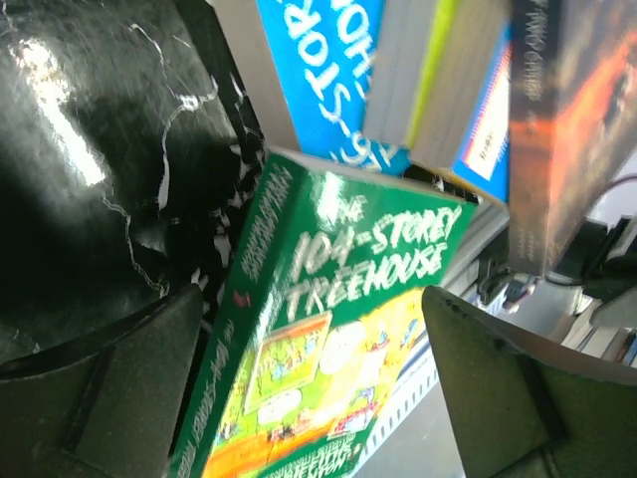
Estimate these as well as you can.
Wedging a spacer between the green book at (343, 244) and the dark book at (573, 94), should it be placed just left or right of the dark book at (573, 94) in the image?
(1) left (2) right
(1) left
Should the operator aim the camera further right or left to push the dark book at (573, 94) out of the frame sooner?
(1) right (2) left
(2) left
